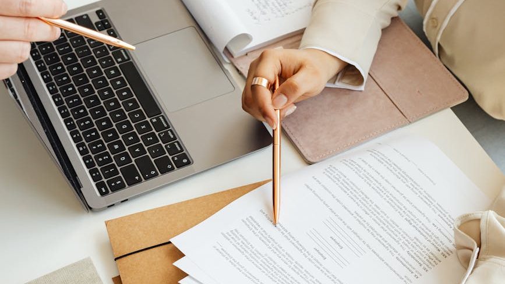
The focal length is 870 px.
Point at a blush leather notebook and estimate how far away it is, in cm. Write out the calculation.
Location: (376, 105)
Opposite edges: (283, 125), (448, 71)
Apparent span = √((448 − 283)² + (125 − 71)²) = 174 px
Physical span ≈ 22.8 cm
Depth = focal length × physical span ÷ apparent span = 870 × 22.8 ÷ 174 = 114.0 cm
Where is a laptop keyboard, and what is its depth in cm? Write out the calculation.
Location: (108, 109)
Opposite edges: (62, 32), (151, 177)
Apparent span = √((151 − 62)² + (177 − 32)²) = 170 px
Physical span ≈ 21.5 cm
Depth = focal length × physical span ÷ apparent span = 870 × 21.5 ÷ 170 = 110.0 cm
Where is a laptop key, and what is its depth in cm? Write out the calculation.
Location: (140, 89)
Opposite edges: (124, 63), (156, 115)
Apparent span = √((156 − 124)² + (115 − 63)²) = 61 px
Physical span ≈ 7.9 cm
Depth = focal length × physical span ÷ apparent span = 870 × 7.9 ÷ 61 = 112.7 cm
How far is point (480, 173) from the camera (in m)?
1.10
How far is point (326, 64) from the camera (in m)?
1.14
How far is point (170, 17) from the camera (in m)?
1.20
